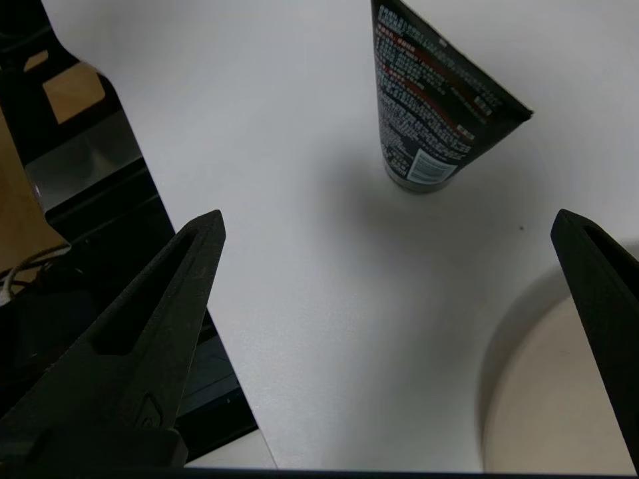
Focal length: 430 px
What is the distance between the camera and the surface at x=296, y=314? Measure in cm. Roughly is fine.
It's 27 cm away.
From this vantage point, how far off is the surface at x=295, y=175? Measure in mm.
Roughly 289 mm.
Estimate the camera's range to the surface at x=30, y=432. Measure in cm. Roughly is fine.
7 cm.
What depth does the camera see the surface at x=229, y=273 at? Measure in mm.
I'd say 285 mm.
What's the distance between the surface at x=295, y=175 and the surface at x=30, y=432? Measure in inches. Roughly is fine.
~9 in
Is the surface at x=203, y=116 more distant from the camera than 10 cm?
Yes.
